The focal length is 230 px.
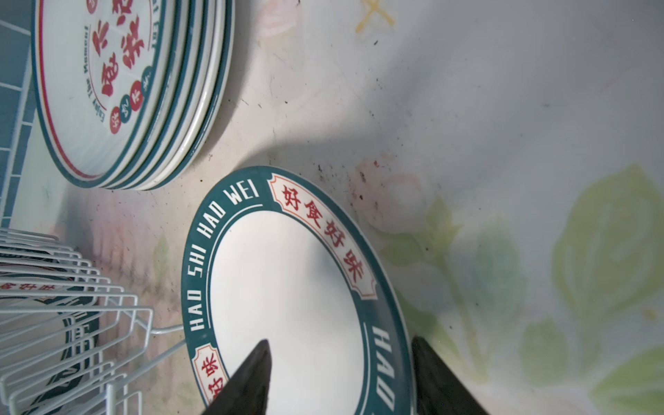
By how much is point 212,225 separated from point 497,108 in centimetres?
17.1

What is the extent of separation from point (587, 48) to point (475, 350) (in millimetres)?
120

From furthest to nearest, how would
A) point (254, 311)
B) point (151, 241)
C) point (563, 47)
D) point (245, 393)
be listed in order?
point (151, 241) → point (254, 311) → point (563, 47) → point (245, 393)

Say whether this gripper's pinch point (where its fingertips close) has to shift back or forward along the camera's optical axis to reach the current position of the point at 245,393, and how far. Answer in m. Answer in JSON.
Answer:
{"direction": "back", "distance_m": 0.028}

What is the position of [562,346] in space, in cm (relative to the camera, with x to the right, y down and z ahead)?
(8.9, 4.8, 9.2)

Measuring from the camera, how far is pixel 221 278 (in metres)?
0.169

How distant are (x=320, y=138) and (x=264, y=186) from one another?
42mm

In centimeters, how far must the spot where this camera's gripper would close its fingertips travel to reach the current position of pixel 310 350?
5.2

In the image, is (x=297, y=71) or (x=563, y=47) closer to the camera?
(x=563, y=47)

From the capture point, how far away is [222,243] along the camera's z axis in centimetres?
16.1

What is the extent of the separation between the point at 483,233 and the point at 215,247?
6.39 inches

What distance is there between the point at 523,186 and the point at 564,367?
6.9 centimetres

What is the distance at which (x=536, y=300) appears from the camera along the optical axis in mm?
96

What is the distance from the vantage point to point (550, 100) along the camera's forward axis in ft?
0.299

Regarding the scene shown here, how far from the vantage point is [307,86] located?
140 mm

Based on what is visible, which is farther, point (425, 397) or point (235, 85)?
point (235, 85)

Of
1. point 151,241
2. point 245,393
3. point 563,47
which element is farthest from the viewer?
point 151,241

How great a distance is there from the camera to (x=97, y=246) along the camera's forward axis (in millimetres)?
288

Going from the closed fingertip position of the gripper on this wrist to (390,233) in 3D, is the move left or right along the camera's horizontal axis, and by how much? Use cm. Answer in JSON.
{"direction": "right", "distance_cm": 2.9}

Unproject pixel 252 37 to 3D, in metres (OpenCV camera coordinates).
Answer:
(-0.057, -0.114, 0.157)

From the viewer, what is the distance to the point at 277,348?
0.493ft

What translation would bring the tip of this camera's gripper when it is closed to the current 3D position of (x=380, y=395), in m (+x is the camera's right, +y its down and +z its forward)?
(0.020, 0.023, 0.009)

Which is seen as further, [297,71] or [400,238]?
[297,71]

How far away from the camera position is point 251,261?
0.155 m

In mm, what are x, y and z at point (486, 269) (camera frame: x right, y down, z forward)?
(65, 21, 103)

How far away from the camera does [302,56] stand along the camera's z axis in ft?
0.461

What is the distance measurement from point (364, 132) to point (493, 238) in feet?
0.253
